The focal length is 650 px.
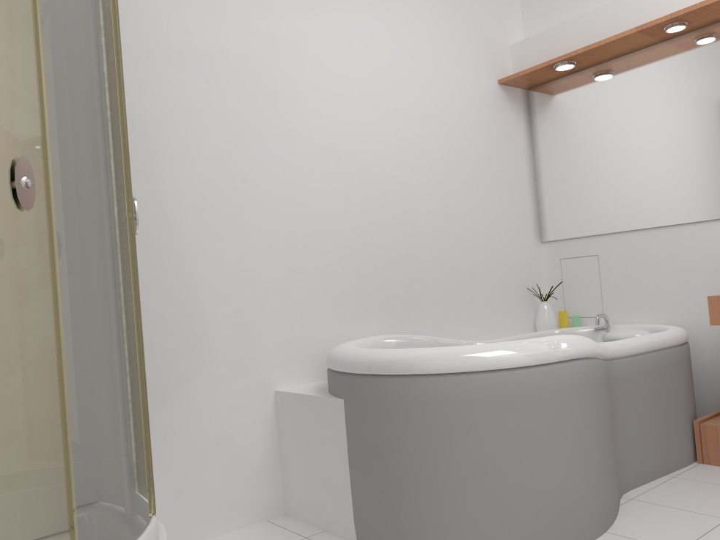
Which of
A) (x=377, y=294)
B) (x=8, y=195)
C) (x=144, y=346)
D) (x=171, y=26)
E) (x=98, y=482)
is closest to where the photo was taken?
(x=8, y=195)

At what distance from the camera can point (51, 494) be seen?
1.29m

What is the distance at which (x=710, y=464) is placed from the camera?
8.92 feet

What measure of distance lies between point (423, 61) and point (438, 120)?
11.7 inches

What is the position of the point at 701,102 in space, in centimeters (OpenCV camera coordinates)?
(158, -78, 302)

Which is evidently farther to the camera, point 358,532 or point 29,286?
point 358,532

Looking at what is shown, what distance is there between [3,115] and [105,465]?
1.24m

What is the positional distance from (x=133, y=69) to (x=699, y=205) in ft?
8.32

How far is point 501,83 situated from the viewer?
360 centimetres

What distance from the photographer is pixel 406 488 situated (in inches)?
79.6

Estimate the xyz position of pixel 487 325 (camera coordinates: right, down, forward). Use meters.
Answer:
(0.66, 0.29, 3.38)

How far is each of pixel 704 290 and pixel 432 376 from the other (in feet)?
5.81

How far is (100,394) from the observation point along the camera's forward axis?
6.84 feet

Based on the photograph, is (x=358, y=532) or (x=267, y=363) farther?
(x=267, y=363)

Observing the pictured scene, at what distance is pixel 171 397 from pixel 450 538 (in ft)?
3.49

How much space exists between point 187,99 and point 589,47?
1.95 metres

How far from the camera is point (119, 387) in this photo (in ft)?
6.41

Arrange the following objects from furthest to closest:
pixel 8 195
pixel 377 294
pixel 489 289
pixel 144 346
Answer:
pixel 489 289 → pixel 377 294 → pixel 144 346 → pixel 8 195

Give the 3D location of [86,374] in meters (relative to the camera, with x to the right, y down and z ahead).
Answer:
(-0.89, 0.34, 2.12)

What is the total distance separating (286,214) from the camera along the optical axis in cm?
266

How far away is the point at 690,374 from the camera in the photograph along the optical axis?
2.82m

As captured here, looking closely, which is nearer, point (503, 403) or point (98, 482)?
point (503, 403)

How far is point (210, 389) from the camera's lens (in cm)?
240
